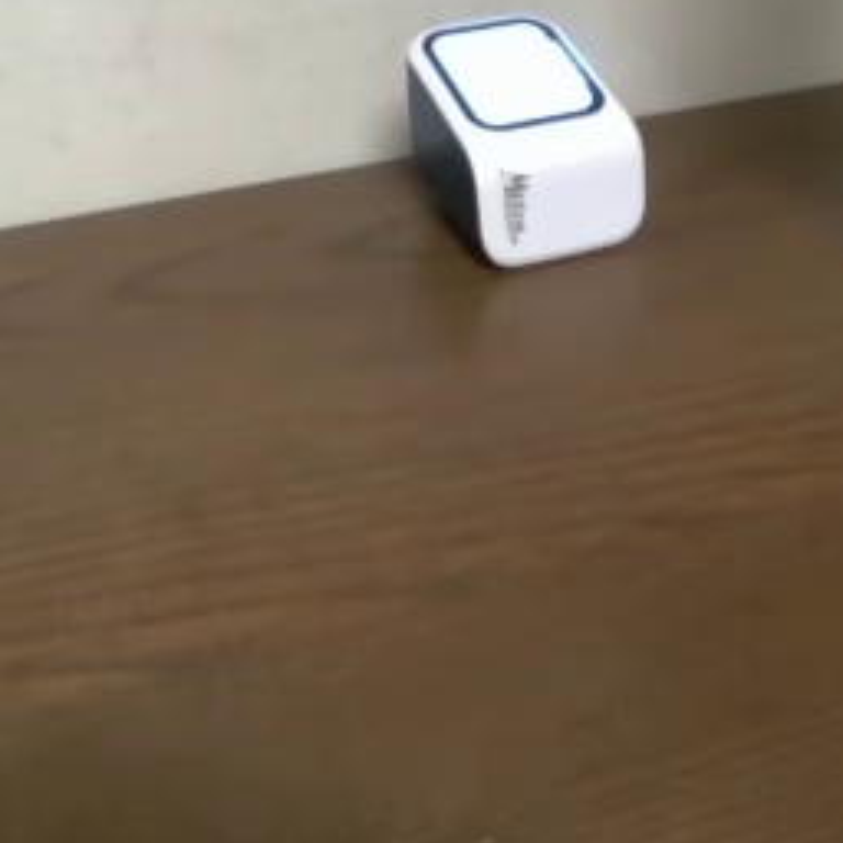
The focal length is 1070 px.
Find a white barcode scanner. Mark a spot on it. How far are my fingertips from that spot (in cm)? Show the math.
Where the fingertips would meet: at (363, 720), depth: about 9.5 cm
White barcode scanner: at (521, 136), depth: about 49.6 cm
Forward = object depth - fingertip depth = 49.6 - 9.5 = 40.1 cm
Right of the fingertips: about 6.9 cm
Down from the fingertips: about -12.9 cm
Total distance = sqrt(forward^2 + right^2 + down^2) = sqrt(40.1^2 + 6.9^2 + (-12.9)^2) = 42.7 cm
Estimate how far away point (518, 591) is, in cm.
33.7
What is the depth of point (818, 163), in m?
0.603
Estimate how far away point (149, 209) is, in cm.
60.3
